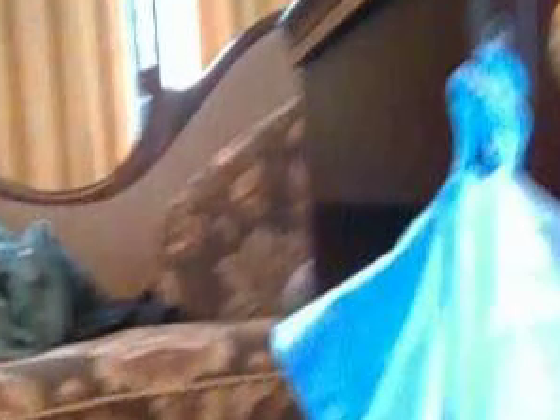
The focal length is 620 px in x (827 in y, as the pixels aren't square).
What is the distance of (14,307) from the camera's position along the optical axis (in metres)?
1.408

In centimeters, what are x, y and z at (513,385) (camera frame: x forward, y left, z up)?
(29.8, -10.5, -6.1)

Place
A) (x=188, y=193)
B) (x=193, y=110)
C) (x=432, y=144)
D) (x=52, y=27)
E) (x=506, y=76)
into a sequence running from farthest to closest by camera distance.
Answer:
(x=52, y=27)
(x=193, y=110)
(x=188, y=193)
(x=432, y=144)
(x=506, y=76)

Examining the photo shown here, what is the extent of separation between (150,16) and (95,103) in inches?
15.17

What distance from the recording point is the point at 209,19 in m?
2.557

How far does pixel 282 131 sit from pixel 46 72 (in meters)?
1.100

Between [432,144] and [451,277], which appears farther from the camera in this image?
[432,144]

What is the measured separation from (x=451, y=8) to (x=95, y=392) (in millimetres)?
762

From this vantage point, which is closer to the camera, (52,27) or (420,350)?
(420,350)

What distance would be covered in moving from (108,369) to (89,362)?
0.040 meters

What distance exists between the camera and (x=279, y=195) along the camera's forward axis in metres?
1.705

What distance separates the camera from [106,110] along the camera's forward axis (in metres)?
2.367

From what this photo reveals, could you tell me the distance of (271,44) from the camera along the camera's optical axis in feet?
6.692

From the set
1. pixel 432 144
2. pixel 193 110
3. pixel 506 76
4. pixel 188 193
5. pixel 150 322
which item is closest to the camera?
pixel 506 76

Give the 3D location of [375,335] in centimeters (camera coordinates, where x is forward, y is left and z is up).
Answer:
(37.3, -5.4, -5.6)

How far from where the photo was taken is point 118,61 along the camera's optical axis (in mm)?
2390

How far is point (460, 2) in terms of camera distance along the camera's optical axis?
0.423m

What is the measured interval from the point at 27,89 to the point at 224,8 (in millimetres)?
829

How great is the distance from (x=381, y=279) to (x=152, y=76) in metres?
1.702

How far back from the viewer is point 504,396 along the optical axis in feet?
0.982

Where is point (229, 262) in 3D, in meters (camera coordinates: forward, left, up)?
(1.624, 0.136, -0.103)

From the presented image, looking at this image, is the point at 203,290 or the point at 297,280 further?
the point at 203,290

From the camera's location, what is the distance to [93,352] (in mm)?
1077
